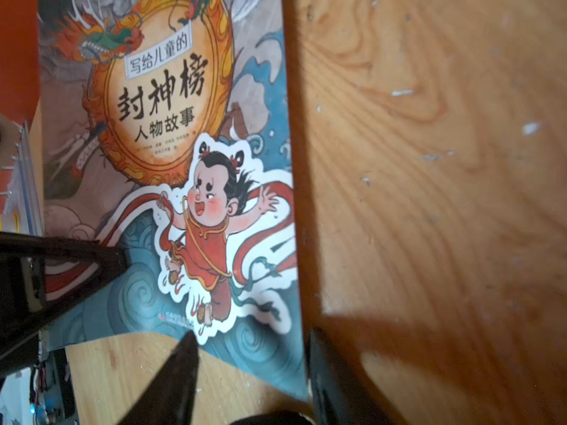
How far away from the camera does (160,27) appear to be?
0.133 meters

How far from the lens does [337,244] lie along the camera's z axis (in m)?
0.095

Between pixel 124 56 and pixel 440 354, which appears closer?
pixel 440 354

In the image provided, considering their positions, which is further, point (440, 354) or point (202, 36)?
point (202, 36)

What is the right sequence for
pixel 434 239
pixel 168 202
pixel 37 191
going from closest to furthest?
pixel 434 239, pixel 168 202, pixel 37 191

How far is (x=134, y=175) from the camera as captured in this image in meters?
0.146

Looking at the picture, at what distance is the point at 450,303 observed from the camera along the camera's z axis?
3.10 inches

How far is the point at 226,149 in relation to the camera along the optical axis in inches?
4.45

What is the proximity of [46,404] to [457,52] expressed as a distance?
1.518ft

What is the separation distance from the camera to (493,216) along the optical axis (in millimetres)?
73

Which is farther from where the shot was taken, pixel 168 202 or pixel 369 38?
pixel 168 202

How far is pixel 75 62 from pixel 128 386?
0.239 meters

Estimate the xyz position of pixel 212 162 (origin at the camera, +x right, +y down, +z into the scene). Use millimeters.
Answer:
(-37, -24, 117)

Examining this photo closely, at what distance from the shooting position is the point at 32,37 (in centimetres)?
27.5

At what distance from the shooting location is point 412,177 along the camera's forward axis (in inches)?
3.23

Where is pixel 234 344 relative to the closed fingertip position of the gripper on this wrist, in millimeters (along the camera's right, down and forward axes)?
(-11, 10, 17)

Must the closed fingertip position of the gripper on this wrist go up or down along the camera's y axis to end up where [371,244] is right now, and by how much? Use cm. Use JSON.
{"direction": "up", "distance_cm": 3.8}

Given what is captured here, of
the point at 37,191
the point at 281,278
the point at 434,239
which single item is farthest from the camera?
the point at 37,191

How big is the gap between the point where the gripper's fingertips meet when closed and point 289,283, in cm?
2.6

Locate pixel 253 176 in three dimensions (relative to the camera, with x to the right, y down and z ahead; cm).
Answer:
(-1.4, -1.5, 10.6)

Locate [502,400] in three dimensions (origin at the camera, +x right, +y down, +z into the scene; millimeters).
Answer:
(59, 48, 74)

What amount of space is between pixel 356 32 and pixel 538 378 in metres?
0.110

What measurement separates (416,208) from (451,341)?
38 mm

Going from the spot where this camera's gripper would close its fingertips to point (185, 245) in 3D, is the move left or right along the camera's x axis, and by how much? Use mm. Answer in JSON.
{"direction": "left", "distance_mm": 42}

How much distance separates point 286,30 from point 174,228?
109mm

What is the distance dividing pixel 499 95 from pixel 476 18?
2.2cm

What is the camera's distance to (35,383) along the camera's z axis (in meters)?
0.265
